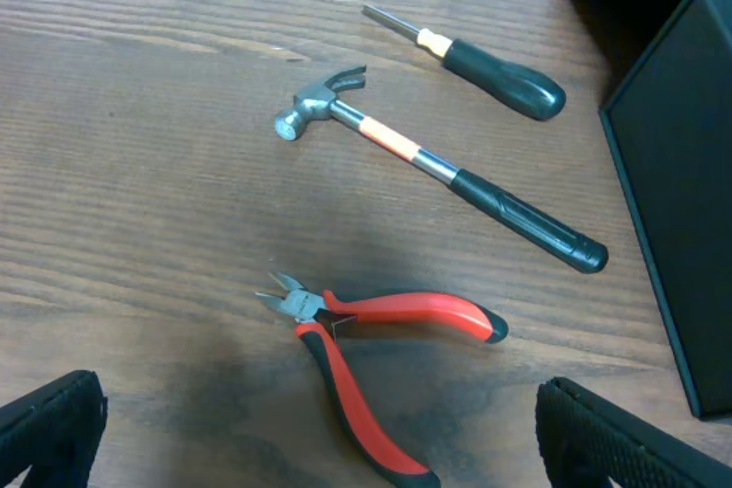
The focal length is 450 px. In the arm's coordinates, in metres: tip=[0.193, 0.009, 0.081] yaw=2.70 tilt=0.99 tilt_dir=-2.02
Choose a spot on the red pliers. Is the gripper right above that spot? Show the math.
Red pliers: pixel (411, 307)
Going straight down, the gripper lands at: (314, 447)
Gap right in the image ≈ 0.041 m
Gap up in the image ≈ 0.055 m
Image right, in the arm's axes = (cos(yaw), sin(yaw)) = (cos(2.70), sin(2.70)) = (-0.904, 0.427)
Image up, in the arm's axes = (-sin(yaw), cos(yaw)) = (-0.427, -0.904)
Move = gap right × image right + gap up × image up = 0.041 × (-0.904, 0.427) + 0.055 × (-0.427, -0.904) = (-0.061, -0.032) m
New position = tip + move = (0.193, 0.009) + (-0.061, -0.032) = (0.132, -0.023) m
Distance to move = √((-0.061)² + (-0.032)²) = 0.069 m
Lined up (within 0.02 m)? 0.069 ≥ 0.02, so no
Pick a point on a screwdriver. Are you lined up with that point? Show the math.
Screwdriver: pixel (521, 88)
Going straight down, the gripper lands at: (314, 447)
Gap right in the image ≈ 0.115 m
Gap up in the image ≈ 0.189 m
Image right, in the arm's axes = (cos(yaw), sin(yaw)) = (cos(2.70), sin(2.70)) = (-0.904, 0.427)
Image up, in the arm's axes = (-sin(yaw), cos(yaw)) = (-0.427, -0.904)
Move = gap right × image right + gap up × image up = 0.115 × (-0.904, 0.427) + 0.189 × (-0.427, -0.904) = (-0.185, -0.122) m
New position = tip + move = (0.193, 0.009) + (-0.185, -0.122) = (0.008, -0.113) m
Distance to move = √((-0.185)² + (-0.122)²) = 0.222 m
Lined up (within 0.02 m)? 0.222 ≥ 0.02, so no
